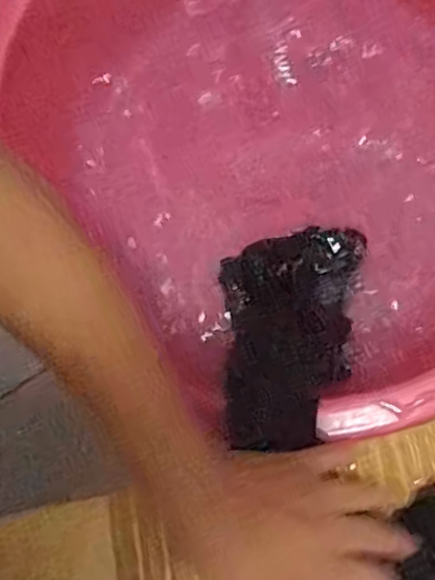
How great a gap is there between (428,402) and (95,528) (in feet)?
0.776

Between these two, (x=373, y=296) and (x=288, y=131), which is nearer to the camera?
(x=373, y=296)

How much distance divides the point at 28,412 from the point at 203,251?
22.8 cm

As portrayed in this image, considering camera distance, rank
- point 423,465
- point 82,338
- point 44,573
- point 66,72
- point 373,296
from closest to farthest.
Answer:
point 82,338 < point 44,573 < point 423,465 < point 373,296 < point 66,72

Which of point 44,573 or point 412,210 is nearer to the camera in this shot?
point 44,573

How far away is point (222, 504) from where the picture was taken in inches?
14.20

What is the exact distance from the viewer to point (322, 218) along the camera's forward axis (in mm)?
590

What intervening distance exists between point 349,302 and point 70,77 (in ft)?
1.104

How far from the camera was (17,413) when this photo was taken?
61.3cm

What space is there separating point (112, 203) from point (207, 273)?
114mm

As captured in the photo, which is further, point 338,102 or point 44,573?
point 338,102

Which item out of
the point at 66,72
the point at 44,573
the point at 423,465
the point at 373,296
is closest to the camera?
the point at 44,573

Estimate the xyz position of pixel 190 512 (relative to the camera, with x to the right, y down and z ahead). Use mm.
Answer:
(-13, 127, 361)

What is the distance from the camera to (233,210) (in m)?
0.601

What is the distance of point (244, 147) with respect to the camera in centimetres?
60.7

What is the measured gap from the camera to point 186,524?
361mm

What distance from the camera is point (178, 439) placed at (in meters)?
0.368

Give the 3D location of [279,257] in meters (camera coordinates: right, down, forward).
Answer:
(0.060, -0.032, 0.558)

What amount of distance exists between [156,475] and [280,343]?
0.199 m

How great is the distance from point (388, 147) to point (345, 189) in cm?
5.9

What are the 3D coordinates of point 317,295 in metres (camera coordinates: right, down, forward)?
(0.092, 0.004, 0.538)

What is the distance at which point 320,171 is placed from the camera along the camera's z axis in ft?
1.935

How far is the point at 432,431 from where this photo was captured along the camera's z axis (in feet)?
1.527
